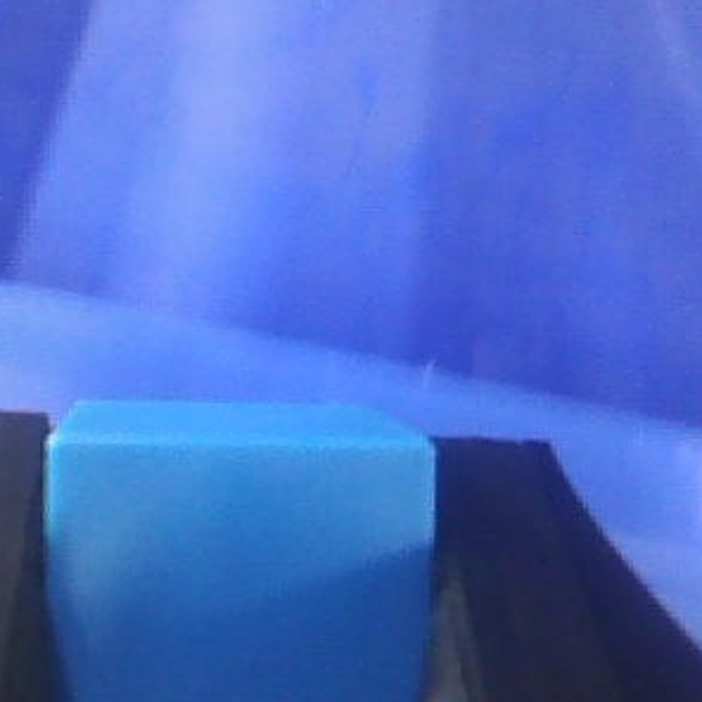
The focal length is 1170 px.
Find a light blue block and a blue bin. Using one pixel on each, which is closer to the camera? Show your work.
Light blue block: pixel (238, 549), depth ≈ 10.0 cm
Blue bin: pixel (518, 88), depth ≈ 47.8 cm
Comparison: 10.0 < 47.8
Answer: light blue block
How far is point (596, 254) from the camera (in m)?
0.431
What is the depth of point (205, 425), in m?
0.101
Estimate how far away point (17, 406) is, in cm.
17.7
